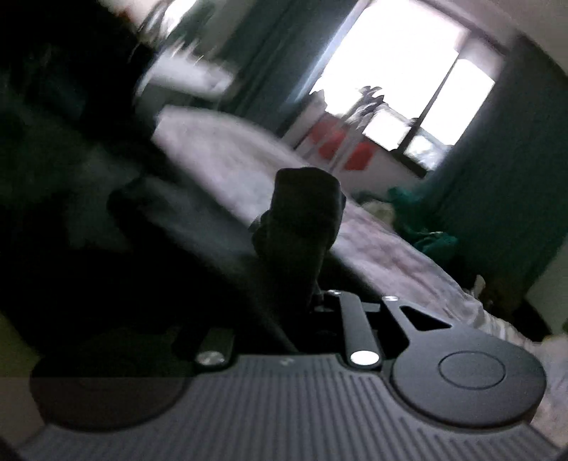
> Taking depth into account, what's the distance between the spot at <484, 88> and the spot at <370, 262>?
201.8 centimetres
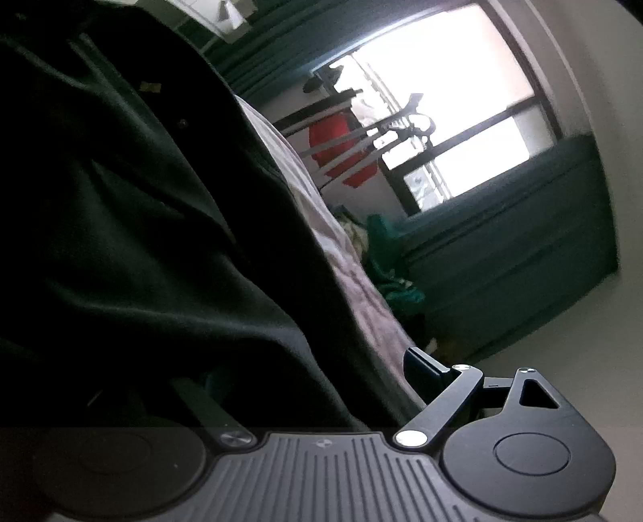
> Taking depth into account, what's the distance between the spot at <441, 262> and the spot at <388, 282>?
49.1 centimetres
